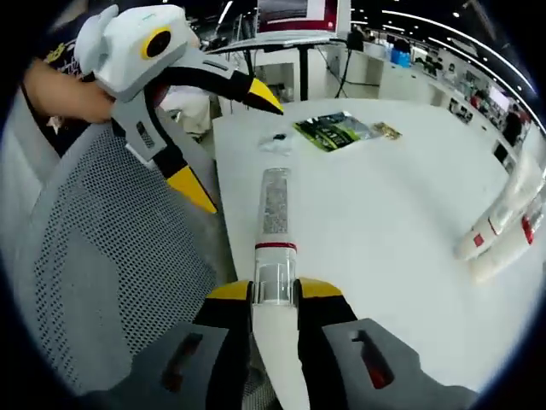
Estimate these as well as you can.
I'd like the distance from the camera to the point at (364, 131).
32.4cm
depth check: the point at (287, 208) vs the point at (241, 124), which is farther
the point at (241, 124)
Quick one: depth of the point at (329, 88)?
241.7cm
What distance is there between the point at (241, 124) and the point at (429, 180)?
39.6cm
Between the point at (145, 157) and the point at (360, 307), which is nearer the lens?
the point at (145, 157)
What's the spatial distance between the point at (360, 307) and the point at (364, 131)?
32.6cm
Could you estimate how far the point at (429, 180) is from the camera?
23.9cm
Give an estimate of the distance between the point at (287, 208) and the point at (145, 157).
12.4cm
